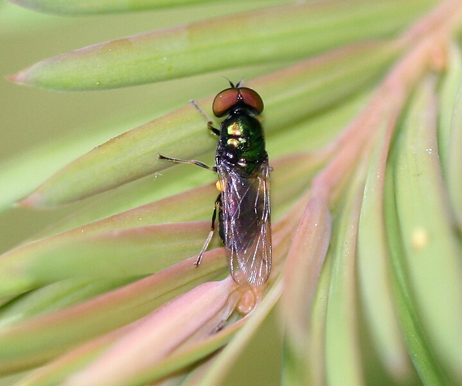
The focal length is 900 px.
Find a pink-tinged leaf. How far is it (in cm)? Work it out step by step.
Location: (193, 126)
Endpoints: (20, 203), (396, 51)
Size in the image = sqrt((396 - 20)**2 + (203 - 51)**2) = 406 px
Actual size ~ 1.0 cm
Depth = focal length * actual size / size in the image = 900 * 1.0 / 406 = 2.2 cm
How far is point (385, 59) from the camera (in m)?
0.025
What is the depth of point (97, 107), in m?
0.031
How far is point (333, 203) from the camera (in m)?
0.023
